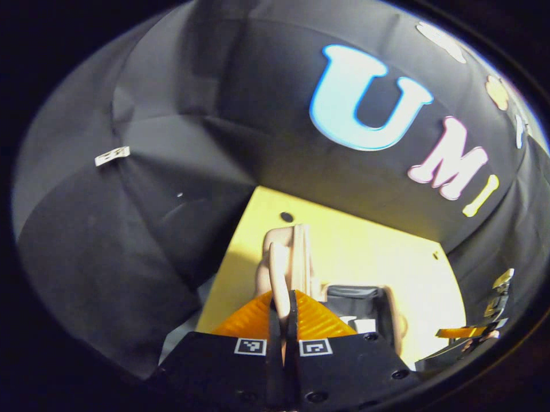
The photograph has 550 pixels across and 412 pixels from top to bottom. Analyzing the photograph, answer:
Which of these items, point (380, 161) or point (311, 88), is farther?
point (380, 161)

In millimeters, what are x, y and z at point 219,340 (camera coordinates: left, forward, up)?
(28, 61, -71)

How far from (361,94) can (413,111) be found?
15.7 centimetres

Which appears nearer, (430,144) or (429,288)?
(430,144)

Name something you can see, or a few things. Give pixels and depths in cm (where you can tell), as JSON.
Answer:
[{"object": "yellow wooden table", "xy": [377, 251], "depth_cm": 60.3}, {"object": "small pink hard-shell suitcase", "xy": [301, 257]}]

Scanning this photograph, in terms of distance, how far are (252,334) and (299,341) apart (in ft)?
0.084

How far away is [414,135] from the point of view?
0.376 m

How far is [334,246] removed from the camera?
588 mm

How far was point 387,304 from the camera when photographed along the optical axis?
363 mm

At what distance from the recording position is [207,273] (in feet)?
3.057

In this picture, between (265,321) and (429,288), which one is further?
(429,288)

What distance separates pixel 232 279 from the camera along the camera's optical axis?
41.1 centimetres

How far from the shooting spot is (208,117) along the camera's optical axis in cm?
45.8

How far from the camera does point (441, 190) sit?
0.475 m

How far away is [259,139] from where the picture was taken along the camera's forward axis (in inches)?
20.15

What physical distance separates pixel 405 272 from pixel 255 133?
30.13 inches

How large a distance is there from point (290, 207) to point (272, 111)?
1.274 ft

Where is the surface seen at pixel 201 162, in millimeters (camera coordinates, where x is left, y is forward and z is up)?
(241, 564, 161)
